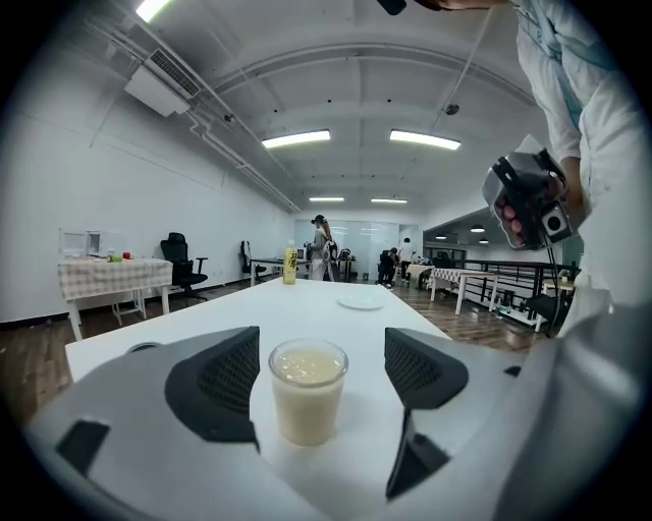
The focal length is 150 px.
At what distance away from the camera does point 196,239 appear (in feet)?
7.85

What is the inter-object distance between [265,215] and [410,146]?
4.51m

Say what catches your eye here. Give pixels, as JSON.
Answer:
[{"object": "full cup", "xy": [307, 399]}]

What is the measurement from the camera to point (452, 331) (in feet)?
5.28

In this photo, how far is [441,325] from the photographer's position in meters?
1.83

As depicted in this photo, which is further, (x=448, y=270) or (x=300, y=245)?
(x=300, y=245)

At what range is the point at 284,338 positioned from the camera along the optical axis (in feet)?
0.87

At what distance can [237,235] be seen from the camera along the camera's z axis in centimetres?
354.7

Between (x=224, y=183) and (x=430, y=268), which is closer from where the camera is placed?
(x=224, y=183)

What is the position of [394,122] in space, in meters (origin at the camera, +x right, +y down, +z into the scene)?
(1.406, -2.750, 2.366)

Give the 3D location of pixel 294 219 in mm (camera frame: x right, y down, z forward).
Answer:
(-1294, -1628, 6341)

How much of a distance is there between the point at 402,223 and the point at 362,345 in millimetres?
6248

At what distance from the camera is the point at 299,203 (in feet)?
20.66

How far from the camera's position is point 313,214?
619.3cm

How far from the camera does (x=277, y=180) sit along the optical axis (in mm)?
4625

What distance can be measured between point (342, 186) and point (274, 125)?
3513mm

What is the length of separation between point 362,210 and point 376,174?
1.52 metres

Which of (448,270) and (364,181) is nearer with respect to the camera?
(448,270)
